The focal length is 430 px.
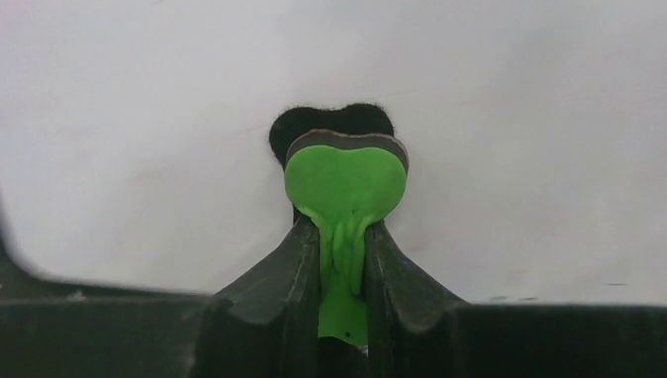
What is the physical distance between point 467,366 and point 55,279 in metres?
0.200

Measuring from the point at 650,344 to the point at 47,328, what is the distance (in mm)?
46

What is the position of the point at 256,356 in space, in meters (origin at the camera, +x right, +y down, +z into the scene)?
(-0.009, 0.019, 0.049)

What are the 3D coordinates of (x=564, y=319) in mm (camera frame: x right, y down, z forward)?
(18, 10, 33)

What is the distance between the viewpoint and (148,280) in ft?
0.602

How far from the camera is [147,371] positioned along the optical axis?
3.1 centimetres

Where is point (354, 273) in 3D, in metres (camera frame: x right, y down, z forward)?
(0.006, 0.025, 0.127)

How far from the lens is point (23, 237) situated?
0.187 metres

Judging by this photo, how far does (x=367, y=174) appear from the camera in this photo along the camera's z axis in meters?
0.126

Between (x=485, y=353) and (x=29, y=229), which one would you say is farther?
(x=29, y=229)

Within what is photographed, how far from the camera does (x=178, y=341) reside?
0.033 meters

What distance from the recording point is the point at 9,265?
185mm

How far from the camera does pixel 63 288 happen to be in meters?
0.183

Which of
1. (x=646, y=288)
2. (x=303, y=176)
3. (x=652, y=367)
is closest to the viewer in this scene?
(x=652, y=367)

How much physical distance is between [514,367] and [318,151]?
0.101 metres

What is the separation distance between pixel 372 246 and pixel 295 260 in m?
0.022

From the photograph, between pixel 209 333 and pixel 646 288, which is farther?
pixel 646 288

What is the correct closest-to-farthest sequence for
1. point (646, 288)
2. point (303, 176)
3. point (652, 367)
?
point (652, 367), point (303, 176), point (646, 288)

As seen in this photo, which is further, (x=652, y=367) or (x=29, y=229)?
(x=29, y=229)

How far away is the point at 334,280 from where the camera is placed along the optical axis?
0.130 m

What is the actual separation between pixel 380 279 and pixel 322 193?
0.144 ft

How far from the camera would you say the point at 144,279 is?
0.184m
